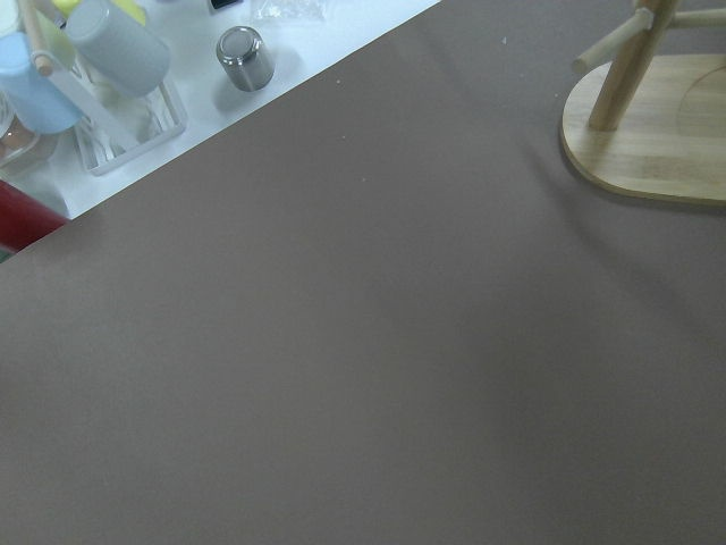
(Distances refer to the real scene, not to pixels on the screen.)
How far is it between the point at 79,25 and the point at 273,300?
13.43 inches

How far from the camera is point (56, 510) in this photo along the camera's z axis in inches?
17.23

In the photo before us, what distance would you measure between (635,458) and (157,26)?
2.438 ft

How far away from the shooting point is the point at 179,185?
513mm

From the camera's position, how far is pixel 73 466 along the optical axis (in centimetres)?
44.7

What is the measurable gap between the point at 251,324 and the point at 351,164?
171 millimetres

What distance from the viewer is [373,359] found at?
16.97 inches

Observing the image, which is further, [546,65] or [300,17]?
[300,17]

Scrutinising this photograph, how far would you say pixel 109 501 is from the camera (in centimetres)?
43.3

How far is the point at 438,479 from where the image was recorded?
396 millimetres

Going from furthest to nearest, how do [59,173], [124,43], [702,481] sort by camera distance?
[59,173] > [124,43] > [702,481]

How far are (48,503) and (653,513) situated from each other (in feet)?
1.554

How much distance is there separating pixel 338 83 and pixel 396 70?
0.188 feet

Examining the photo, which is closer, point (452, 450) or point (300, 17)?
point (452, 450)

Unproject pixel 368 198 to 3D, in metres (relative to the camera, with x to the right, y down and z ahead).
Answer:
(0.004, -0.070, 0.475)

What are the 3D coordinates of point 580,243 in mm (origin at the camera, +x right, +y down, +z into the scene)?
(177, -26, 430)

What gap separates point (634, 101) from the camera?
1.472 feet

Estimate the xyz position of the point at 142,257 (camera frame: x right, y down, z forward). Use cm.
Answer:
(-20.8, -1.7, 49.6)

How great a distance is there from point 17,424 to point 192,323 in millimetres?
180

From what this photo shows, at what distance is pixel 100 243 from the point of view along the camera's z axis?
0.509m

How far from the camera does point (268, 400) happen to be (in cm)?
43.6

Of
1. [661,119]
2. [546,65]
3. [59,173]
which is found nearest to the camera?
[661,119]

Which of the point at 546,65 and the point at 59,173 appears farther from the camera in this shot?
the point at 59,173
